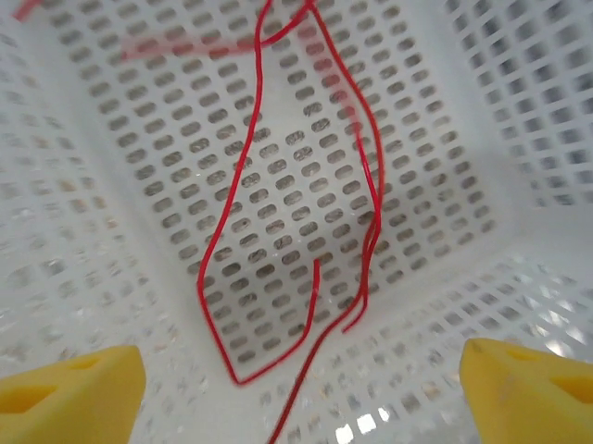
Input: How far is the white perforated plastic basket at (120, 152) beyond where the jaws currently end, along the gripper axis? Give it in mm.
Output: For the fingertips to be even with the white perforated plastic basket at (120, 152), the arm must advance 115 mm.
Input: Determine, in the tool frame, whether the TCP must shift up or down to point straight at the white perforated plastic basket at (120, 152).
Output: In the gripper's own frame, the vertical direction toward the white perforated plastic basket at (120, 152) is up.
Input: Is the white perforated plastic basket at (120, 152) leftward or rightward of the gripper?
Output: In the photo, the white perforated plastic basket at (120, 152) is found to the left of the gripper.
